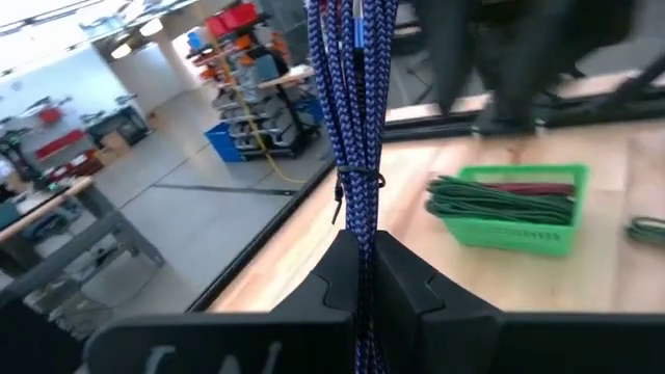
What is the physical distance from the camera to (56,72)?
15.157 feet

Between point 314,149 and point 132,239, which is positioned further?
point 314,149

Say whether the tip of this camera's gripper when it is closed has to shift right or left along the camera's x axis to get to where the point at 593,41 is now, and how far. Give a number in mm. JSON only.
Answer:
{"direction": "right", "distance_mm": 101}

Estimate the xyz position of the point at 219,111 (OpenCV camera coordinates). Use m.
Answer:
(-1.226, -0.835, 3.564)

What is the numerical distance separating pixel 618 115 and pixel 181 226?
10.575 feet

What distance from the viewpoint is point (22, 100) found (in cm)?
445.8

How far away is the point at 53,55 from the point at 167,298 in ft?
14.595

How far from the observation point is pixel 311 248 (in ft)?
1.901

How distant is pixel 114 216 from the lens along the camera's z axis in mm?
2419

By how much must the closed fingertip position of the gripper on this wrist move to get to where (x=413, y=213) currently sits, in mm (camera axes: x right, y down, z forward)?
(115, 18, 434)

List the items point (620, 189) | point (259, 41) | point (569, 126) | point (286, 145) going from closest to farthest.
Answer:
point (620, 189)
point (569, 126)
point (259, 41)
point (286, 145)

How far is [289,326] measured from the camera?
3.5 cm

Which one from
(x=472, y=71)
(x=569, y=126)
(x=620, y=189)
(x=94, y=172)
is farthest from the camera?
(x=94, y=172)

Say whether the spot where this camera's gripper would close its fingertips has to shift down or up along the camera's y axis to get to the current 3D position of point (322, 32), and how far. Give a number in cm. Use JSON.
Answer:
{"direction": "up", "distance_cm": 6.5}

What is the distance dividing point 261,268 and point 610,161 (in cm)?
55.7

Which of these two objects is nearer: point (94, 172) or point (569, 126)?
point (569, 126)

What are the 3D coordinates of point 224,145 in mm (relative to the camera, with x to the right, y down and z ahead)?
(-1280, -515, 3900)

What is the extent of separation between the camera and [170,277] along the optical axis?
96.39 inches

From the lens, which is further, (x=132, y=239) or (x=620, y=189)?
(x=132, y=239)

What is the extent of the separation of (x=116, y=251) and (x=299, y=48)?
2405mm

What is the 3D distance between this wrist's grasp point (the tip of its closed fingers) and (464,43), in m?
0.106

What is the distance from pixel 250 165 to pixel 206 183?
1.891 feet

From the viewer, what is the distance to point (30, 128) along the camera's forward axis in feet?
14.855

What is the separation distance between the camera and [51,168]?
184.58 inches

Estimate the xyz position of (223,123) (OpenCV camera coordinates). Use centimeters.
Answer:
(-129.1, -77.9, 389.3)

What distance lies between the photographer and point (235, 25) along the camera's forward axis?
9.041ft

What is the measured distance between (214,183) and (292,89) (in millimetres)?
1346
